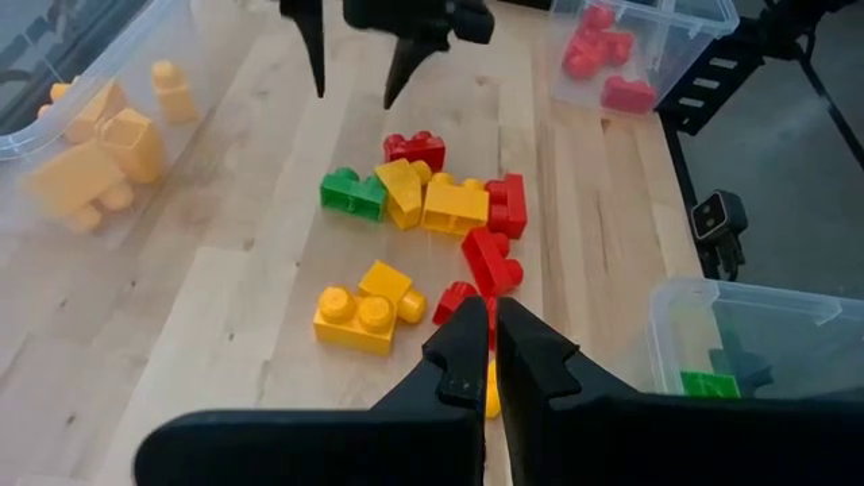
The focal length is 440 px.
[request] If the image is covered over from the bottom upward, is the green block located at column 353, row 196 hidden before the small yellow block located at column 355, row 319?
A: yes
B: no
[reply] B
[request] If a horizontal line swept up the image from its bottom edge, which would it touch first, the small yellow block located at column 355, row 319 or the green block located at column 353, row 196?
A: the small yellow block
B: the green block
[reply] A
